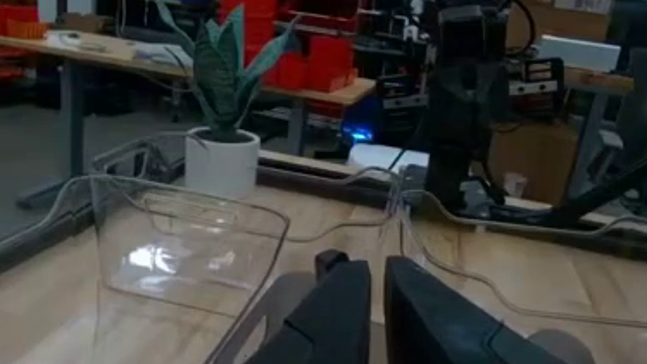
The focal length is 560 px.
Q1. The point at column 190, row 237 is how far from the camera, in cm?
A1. 55.3

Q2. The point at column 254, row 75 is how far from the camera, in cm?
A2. 70.7

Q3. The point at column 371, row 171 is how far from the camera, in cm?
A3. 82.4

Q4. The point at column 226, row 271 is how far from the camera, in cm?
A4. 49.6

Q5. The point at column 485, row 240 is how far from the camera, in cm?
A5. 69.7

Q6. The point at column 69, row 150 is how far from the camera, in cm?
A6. 290.4

